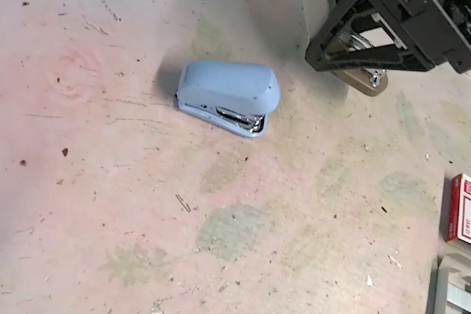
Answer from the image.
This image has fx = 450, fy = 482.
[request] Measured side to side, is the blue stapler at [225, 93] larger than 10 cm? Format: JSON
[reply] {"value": false}
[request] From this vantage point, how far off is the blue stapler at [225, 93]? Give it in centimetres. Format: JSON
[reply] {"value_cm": 26.3}
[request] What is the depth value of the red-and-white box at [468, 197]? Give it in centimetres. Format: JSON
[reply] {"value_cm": 34.2}
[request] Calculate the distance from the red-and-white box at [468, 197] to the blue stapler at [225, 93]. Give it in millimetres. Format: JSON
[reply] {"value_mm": 201}
